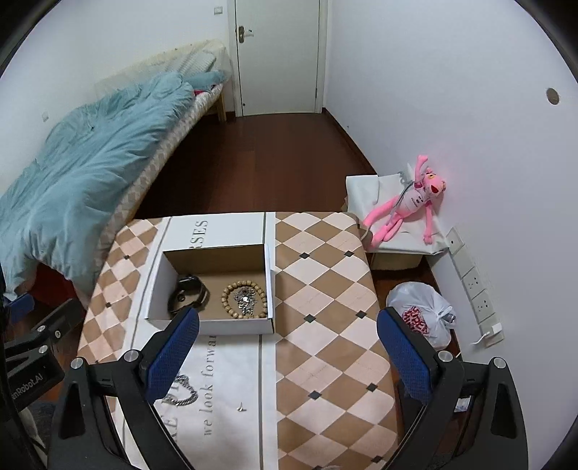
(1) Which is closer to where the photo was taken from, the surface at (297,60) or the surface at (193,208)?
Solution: The surface at (193,208)
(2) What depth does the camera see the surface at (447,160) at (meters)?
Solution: 0.616 m
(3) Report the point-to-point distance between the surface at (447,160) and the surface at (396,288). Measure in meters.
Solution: 0.525 m
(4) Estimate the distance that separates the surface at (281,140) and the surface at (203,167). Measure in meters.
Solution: 0.664 m
